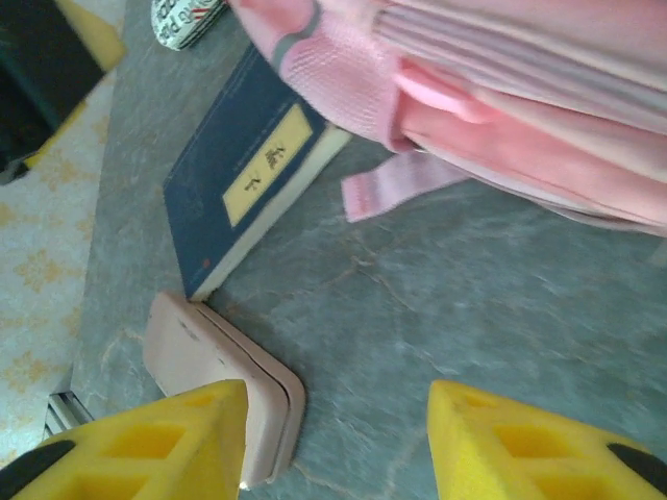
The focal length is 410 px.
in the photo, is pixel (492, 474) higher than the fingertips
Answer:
No.
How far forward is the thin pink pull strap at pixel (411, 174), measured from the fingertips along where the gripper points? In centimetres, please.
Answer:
13.6 centimetres.
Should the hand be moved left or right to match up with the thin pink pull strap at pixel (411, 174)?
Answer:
Right.
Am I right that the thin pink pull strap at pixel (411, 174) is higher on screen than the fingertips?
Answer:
Yes.
